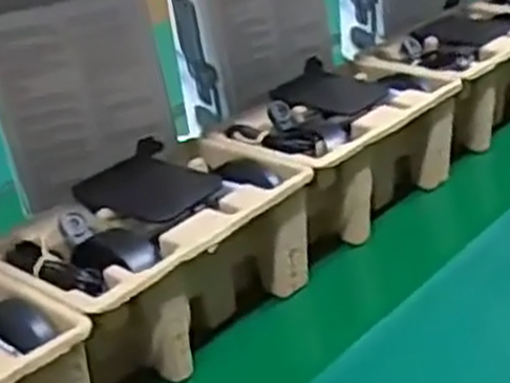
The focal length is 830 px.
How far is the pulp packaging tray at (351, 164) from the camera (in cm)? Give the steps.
Edges: (217, 144), (459, 81)
Physical size ~ 24.2 cm
Apparent size = sqrt((459 - 217)**2 + (144 - 81)**2) = 250 px
Depth = focal length * physical size / apparent size = 830 * 24.2 / 250 = 80.3 cm
